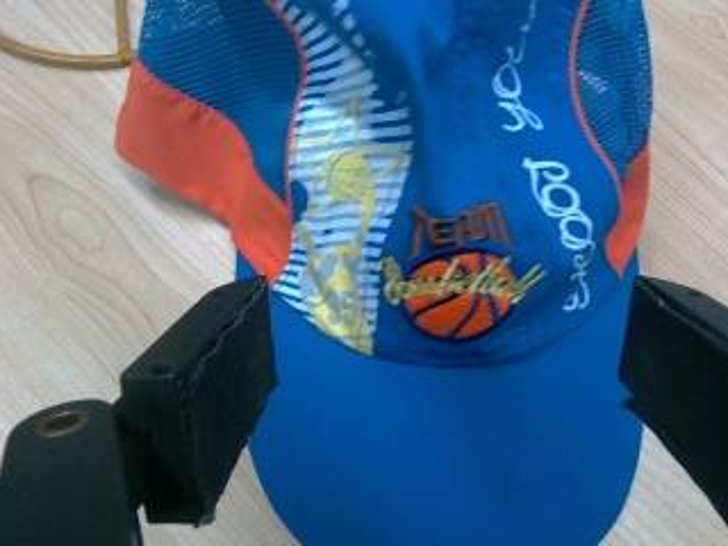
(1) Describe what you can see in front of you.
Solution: A blue cap with orange-red trim, mesh panels and a basketball design lies on a light wood-grain surface. My black gripper jaws are on either side of it, and part of a thin, gold-coloured curved object shows at the upper left.
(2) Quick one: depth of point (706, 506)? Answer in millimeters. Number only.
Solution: 167
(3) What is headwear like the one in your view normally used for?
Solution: It is normally worn on the head to shade the face and eyes from the sun.
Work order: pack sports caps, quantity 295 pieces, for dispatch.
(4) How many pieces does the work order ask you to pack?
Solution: The work order asks for 295 pieces.
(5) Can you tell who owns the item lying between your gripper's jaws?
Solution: No, I can't tell from the photo who owns it.
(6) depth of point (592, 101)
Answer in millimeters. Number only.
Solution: 150
